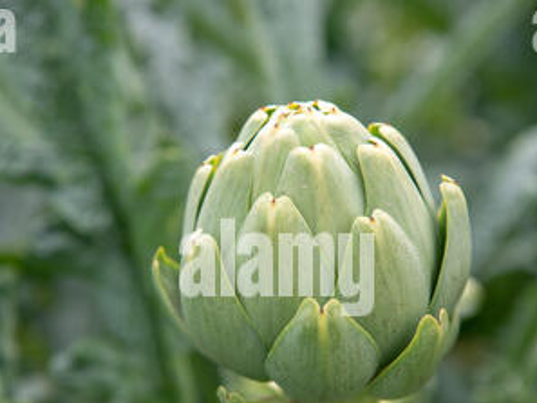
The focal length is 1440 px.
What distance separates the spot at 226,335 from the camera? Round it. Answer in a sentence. It's 42cm away.
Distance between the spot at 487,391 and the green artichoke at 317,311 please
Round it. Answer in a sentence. It's about 22cm.
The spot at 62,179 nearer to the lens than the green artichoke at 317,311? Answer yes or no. no
